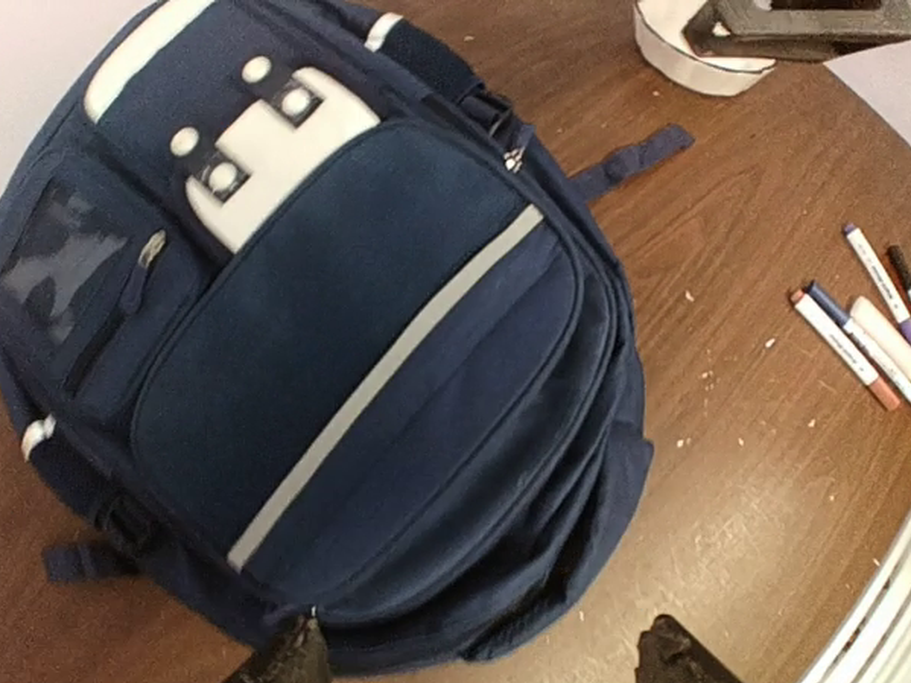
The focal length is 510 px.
Moving a pointer leftward across the image, is the purple-capped marker near <887, 289> reached after the blue strap near <76, 562>? Format: JSON
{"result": "no"}
To move the bag near <306, 304> farther from the frame's centre, would a right or left pan of the camera help? Format: JSON
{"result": "right"}
Approaching the blue strap near <76, 562> to sweep it apart from the purple-capped marker near <887, 289>: come at it from the left or right, in camera terms? Format: JSON
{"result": "right"}
In standard image coordinates, where y grows downward, which of the blue strap near <76, 562> or the purple-capped marker near <887, 289> has the larger y value? Format: JSON
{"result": "the blue strap"}
Would a gripper entering from the right border of the photo reach the bag near <306, 304> sooner than one entering from the left border? Format: JSON
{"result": "no"}
